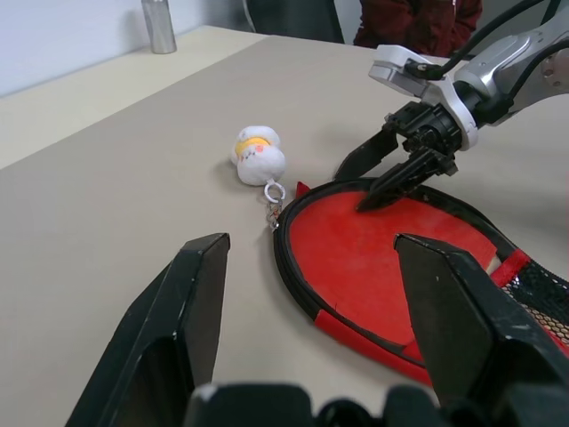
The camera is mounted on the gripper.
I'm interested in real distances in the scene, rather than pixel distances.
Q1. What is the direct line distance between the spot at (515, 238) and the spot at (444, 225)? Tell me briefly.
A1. Somewhere around 6.9 cm.

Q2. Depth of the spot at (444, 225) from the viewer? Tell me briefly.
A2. Estimated at 31.0 cm.

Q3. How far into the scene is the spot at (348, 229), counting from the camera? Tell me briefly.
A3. Depth: 30.3 cm.

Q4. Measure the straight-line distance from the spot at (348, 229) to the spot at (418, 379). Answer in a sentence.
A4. I get 13.3 cm.

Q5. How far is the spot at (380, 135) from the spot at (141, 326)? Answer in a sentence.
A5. That's roughly 32.5 cm.

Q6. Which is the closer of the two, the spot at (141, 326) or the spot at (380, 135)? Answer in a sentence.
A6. The nearer one is the spot at (141, 326).

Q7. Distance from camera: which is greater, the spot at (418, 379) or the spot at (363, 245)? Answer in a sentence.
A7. The spot at (363, 245) is the more distant one.

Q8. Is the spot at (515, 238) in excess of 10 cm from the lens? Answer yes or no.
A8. Yes

